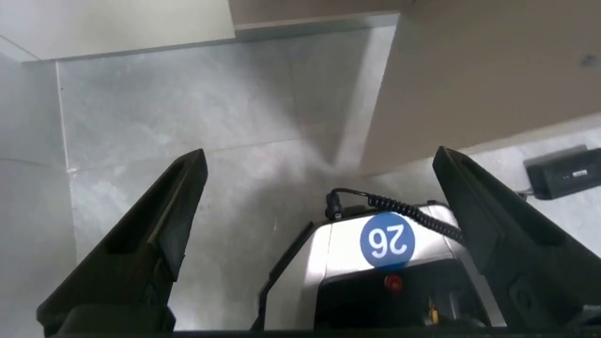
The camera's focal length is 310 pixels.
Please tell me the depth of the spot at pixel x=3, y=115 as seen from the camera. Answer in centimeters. 53.3 centimetres
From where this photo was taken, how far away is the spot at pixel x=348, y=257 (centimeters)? 55.6 centimetres
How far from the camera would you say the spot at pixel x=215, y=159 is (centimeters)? 69.1 centimetres
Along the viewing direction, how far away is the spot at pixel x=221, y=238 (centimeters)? 69.6 centimetres
